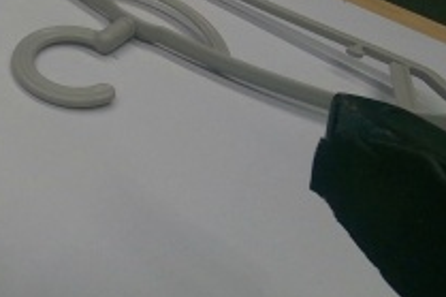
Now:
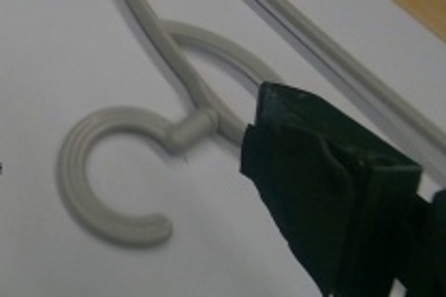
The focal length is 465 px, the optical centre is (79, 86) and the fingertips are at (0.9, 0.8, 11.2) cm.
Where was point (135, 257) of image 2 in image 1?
[88, 115]
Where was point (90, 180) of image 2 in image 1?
[40, 72]
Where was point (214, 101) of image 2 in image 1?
[128, 15]
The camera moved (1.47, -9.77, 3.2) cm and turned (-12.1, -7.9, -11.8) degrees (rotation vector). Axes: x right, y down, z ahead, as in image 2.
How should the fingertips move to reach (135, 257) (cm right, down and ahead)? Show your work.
Same point in image 1: (88, 115)
Lens distortion: small
With the camera's turn undone = (88, 115) rotated by (12.1, 7.9, 11.8) degrees = (157, 25)
Disparity in y = 25 - 257 = -232 px
Pixels from centre = 25 - 86 = -61 px
Depth = (focal length × move down - pixels from centre × move ahead) / disparity = (465 × (-9.77) - (-61) × 3.2) / (-232) = (-4543.05 - (-195.2)) / (-232) = -4347.85 / (-232) = 18.7 cm
Right of the camera = (x - centre x) × depth / focal length = (135 - 79) × 18.7 / 465 = 2.3 cm
Down from the camera = (y - centre y) × depth / focal length = (257 - 86) × 18.7 / 465 = 6.9 cm
Offset = (right, down, depth) - fingertips = (2.3, 6.9, 18.7) - (0.9, 0.8, 11.2) = (1.4, 6.1, 7.5) cm
Would closing now pinch that exact spot? no
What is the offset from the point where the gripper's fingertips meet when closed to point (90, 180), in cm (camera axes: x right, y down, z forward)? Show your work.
Same point in image 1: (40, 72)
Lens distortion: small
With the camera's turn undone = (40, 72) rotated by (12.1, 7.9, 11.8) degrees = (118, -29)
Disparity in y = -29 - 180 = -209 px
Pixels from centre = -29 - 86 = -115 px
Depth = (focal length × move down - pixels from centre × move ahead) / disparity = (465 × (-9.77) - (-115) × 3.2) / (-209) = (-4543.05 - (-368)) / (-209) = -4175.05 / (-209) = 20.0 cm
Right of the camera = (x - centre x) × depth / focal length = (90 - 79) × 20.0 / 465 = 0.5 cm
Down from the camera = (y - centre y) × depth / focal length = (180 - 86) × 20.0 / 465 = 4.0 cm
Offset = (right, down, depth) - fingertips = (0.5, 4.0, 20.0) - (0.9, 0.8, 11.2) = (-0.4, 3.2, 8.8) cm
Would closing now pinch that exact spot? no
